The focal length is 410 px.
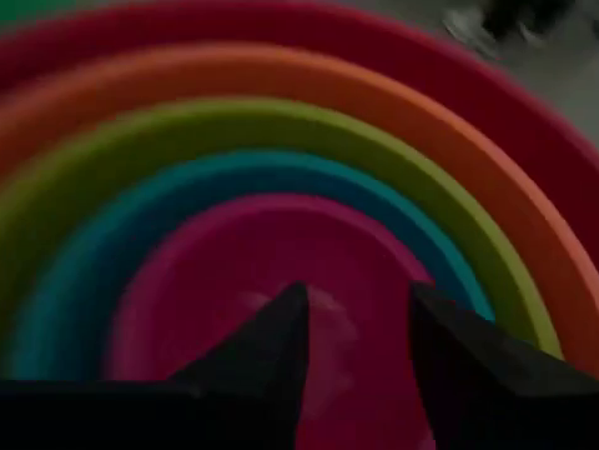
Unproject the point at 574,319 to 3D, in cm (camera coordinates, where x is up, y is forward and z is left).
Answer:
(-3.0, 12.3, -8.7)

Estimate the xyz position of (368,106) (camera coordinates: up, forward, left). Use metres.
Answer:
(0.046, 0.158, -0.027)

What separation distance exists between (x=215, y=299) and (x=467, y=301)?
3.58 inches

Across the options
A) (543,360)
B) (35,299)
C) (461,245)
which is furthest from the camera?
(461,245)

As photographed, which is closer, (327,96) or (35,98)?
(35,98)

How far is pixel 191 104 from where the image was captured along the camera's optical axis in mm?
149

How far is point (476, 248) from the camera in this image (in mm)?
142

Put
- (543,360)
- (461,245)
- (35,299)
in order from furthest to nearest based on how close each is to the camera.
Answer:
(461,245)
(35,299)
(543,360)

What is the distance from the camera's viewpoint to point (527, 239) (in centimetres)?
13.7

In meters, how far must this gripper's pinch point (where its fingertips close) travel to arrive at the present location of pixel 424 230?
0.05

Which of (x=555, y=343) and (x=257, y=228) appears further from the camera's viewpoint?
(x=257, y=228)

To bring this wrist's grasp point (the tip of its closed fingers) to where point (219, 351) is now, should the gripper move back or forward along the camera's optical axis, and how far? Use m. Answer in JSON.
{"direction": "back", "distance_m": 0.041}

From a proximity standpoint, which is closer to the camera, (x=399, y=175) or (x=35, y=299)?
(x=35, y=299)

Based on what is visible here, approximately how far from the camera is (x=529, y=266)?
134 mm

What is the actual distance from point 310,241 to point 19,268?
94 millimetres

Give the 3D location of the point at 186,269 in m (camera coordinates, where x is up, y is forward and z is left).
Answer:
(-0.016, 0.145, 0.040)

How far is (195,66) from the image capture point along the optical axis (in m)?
0.15

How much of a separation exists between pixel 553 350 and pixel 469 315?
63 millimetres

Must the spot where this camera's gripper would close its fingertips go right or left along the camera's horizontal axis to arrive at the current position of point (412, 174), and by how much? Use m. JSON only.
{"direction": "right", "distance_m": 0.027}

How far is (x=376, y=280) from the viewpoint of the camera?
0.501ft

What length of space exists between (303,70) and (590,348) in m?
0.13

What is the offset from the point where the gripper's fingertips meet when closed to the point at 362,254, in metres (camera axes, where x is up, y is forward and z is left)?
(0.008, 0.045, -0.009)

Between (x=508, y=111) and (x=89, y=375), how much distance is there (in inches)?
6.83

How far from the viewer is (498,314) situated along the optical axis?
0.13 meters

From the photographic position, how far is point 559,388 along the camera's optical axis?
0.177 feet

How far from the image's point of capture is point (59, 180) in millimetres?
131

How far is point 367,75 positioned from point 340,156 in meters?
0.03
